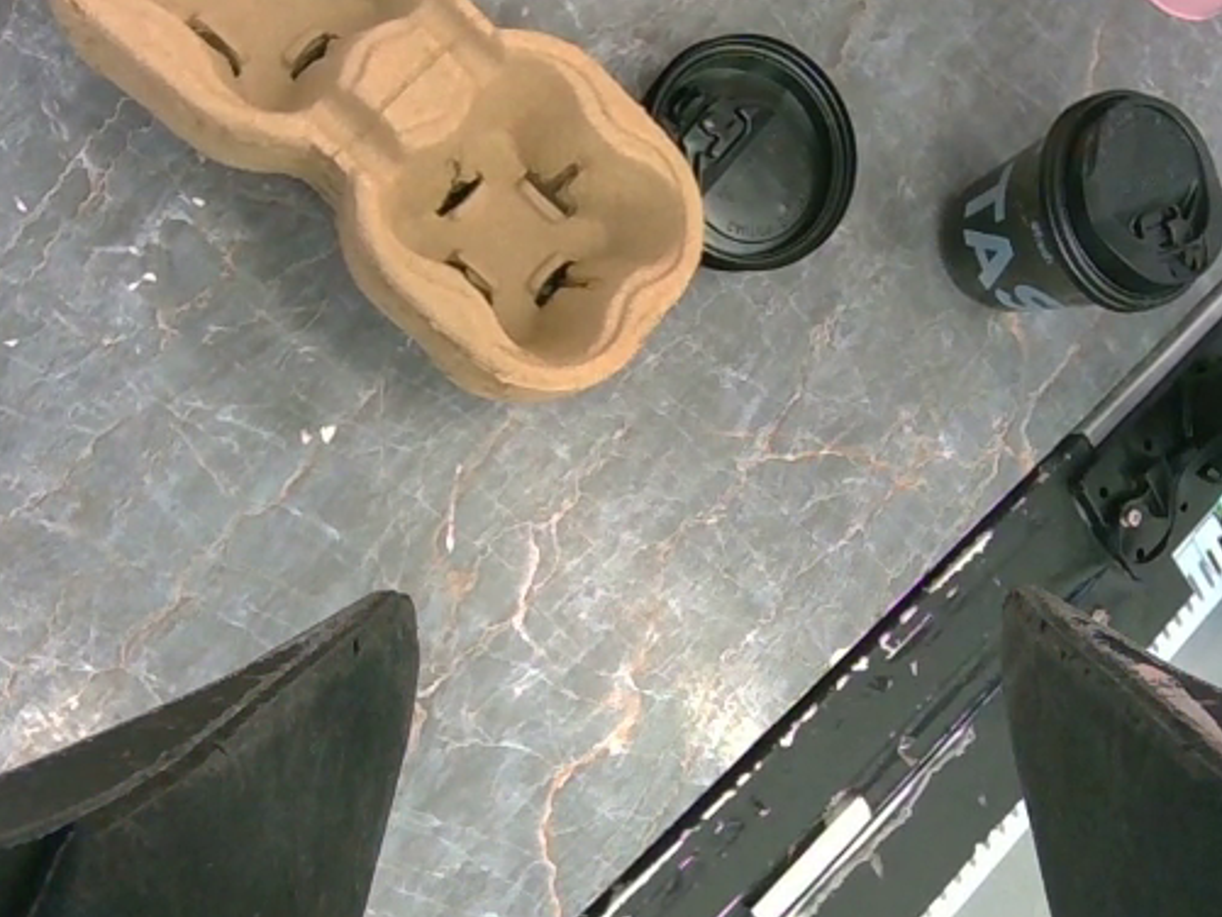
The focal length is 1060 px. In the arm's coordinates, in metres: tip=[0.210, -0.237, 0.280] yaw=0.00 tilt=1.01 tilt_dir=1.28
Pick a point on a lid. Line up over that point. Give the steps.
Lid: pixel (747, 106)
Going straight down, the gripper lands at: (413, 568)
Error right in the picture ~ 0.126 m
Error up in the picture ~ 0.187 m
Picture right, in the arm's axes = (cos(yaw), sin(yaw)) = (cos(0.00), sin(0.00)) = (1.000, 0.000)
Picture up, in the arm's axes = (-sin(yaw), cos(yaw)) = (0.000, 1.000)
Move = error right * picture right + error up * picture up = 0.126 * (1.000, 0.000) + 0.187 * (0.000, 1.000) = (0.126, 0.187) m
Target = tip + move = (0.210, -0.237) + (0.126, 0.187) = (0.336, -0.050) m
Distance to move = sqrt(0.126**2 + 0.187**2) = 0.225 m
Lined up to begin with (within 0.02 m)? 0.225 >= 0.02, so no
